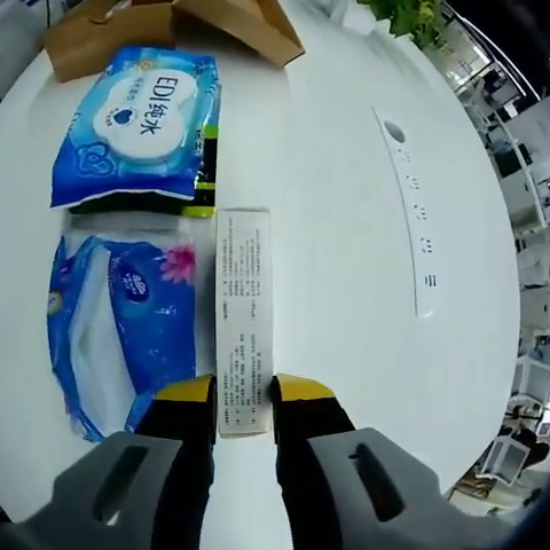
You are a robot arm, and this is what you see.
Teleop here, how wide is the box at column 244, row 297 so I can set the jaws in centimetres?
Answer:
2.7 cm
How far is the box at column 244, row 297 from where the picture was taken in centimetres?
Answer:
11.6 cm
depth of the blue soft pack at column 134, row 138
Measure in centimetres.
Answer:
13.5 cm
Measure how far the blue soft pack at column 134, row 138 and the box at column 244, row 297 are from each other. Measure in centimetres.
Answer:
12.9 cm
